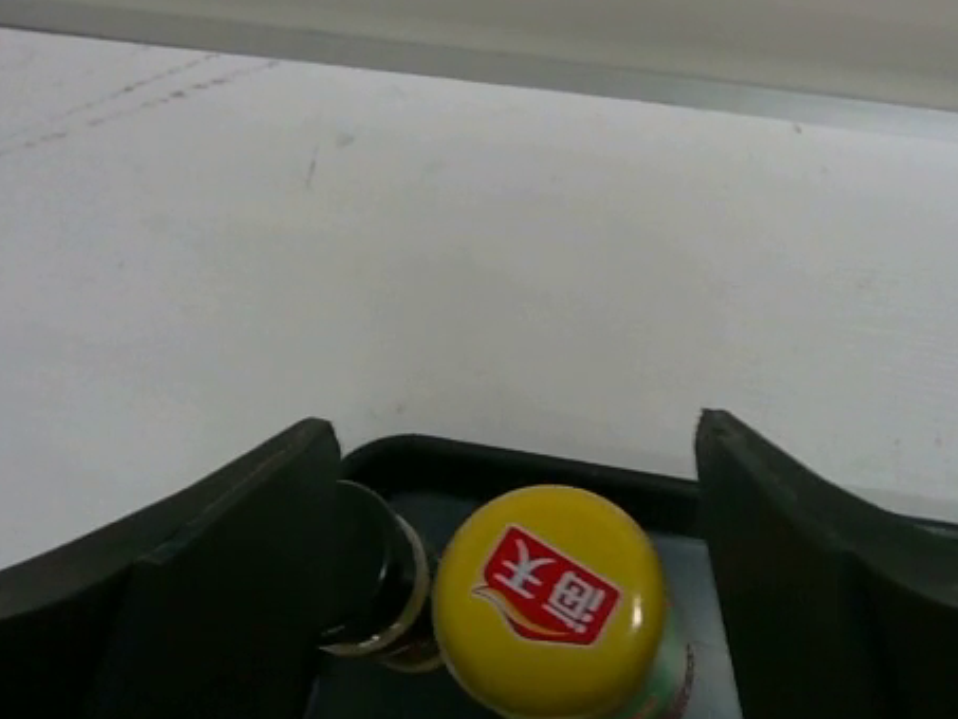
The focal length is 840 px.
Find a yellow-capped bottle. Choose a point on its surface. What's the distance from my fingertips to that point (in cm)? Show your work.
Where the fingertips would meet: pixel (514, 434), depth ≈ 14.9 cm
Yellow-capped bottle: pixel (550, 605), depth ≈ 11.5 cm
Ahead = object depth − fingertip depth = 11.5 − 14.9 = -3.4 cm
Right of the fingertips ≈ 0.6 cm
Down from the fingertips ≈ 1.9 cm
Distance = √(ahead² + right² + down²) = √((-3.4)² + 0.6² + 1.9²) = 3.9 cm
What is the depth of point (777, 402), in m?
0.324
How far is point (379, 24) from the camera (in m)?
0.433
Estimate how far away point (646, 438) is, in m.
0.322
